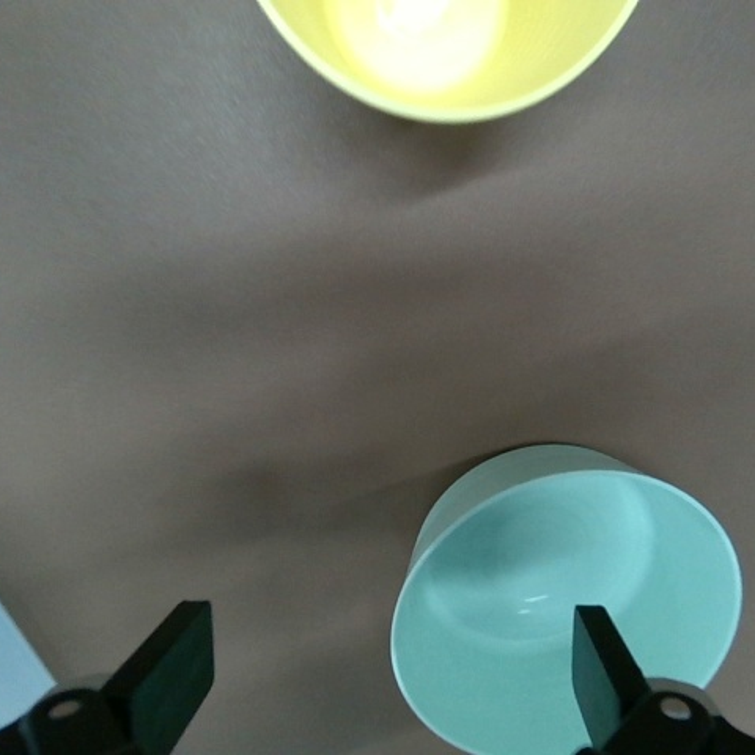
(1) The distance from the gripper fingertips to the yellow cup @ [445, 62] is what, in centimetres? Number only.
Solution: 16
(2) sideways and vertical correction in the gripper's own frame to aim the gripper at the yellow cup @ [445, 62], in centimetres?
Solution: right 1 and up 15
